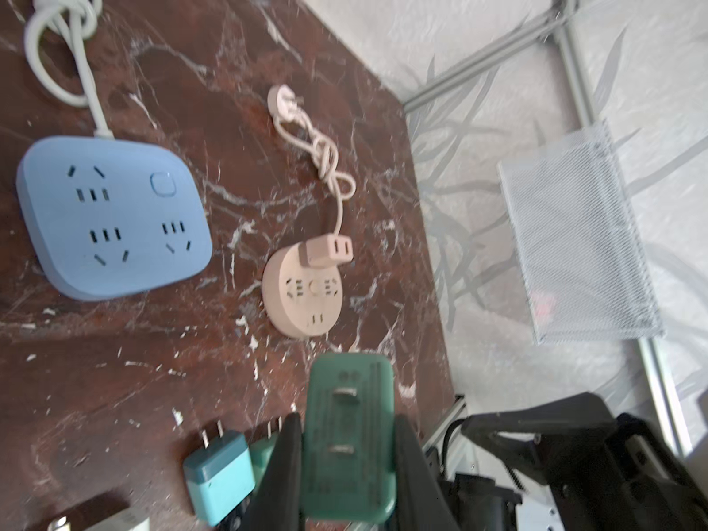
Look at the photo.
Looking at this photo, would you say the spot at pixel (x=232, y=70) is nearer to the camera than the blue power strip at (x=113, y=216)? (yes/no)
No
The spot at pixel (x=632, y=393) vs the spot at pixel (x=29, y=204): is the first one farther from the camera? (yes/no)
Yes
Give the range difference of the spot at pixel (x=259, y=221) relative to the spot at pixel (x=109, y=294). No need to be exact. Reply in plain English.
Close to 0.14 meters.
How far away from the viewer does the spot at pixel (x=17, y=333) sit? No need to be exact. Reply in plain English.
The depth is 0.18 meters.
Give an estimate of the distance between the blue power strip at (x=113, y=216) and the spot at pixel (x=114, y=290). No need to be exact. Reply in plain English.
Around 0.05 meters.
Report the depth value at the spot at pixel (x=114, y=290). No need to be exact. Reply in plain English.
Depth: 0.19 meters.
Between the spot at pixel (x=632, y=393) and the spot at pixel (x=17, y=333), what's the distance? No need to be exact. Reply in plain English.
approx 0.84 meters
